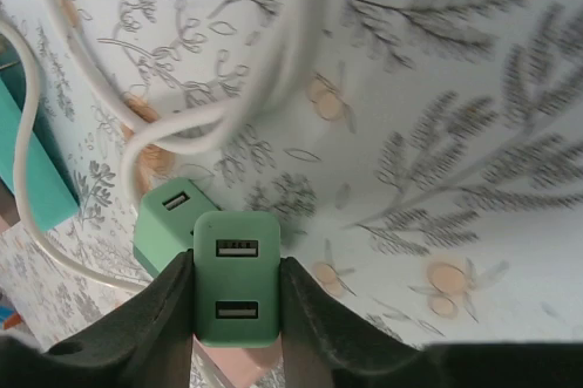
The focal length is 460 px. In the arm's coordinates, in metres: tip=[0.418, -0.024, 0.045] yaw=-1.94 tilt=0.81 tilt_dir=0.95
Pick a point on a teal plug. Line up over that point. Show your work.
Teal plug: pixel (237, 243)
Going straight down, the gripper lands at: (299, 221)
Offset right in the picture: about 0.005 m (measured in the arm's xy plane; from this camera angle, the point appears left of the landing spot)
Offset up in the picture: about 0.017 m (measured in the arm's xy plane; from this camera angle, the point appears below the landing spot)
Picture right, in the arm's axes = (cos(yaw), sin(yaw)) = (cos(-1.94), sin(-1.94)) = (-0.361, -0.933)
Picture up, in the arm's axes = (-sin(yaw), cos(yaw)) = (0.933, -0.361)
Move = offset right * picture right + offset up * picture up = 0.005 * (-0.361, -0.933) + 0.017 * (0.933, -0.361) = (0.014, -0.011) m
New position = tip + move = (0.418, -0.024) + (0.014, -0.011) = (0.432, -0.035) m
Length of the move = sqrt(0.014^2 + (-0.011)^2) = 0.018 m
Already lined up (within 0.02 m)? 0.018 < 0.02, so yes
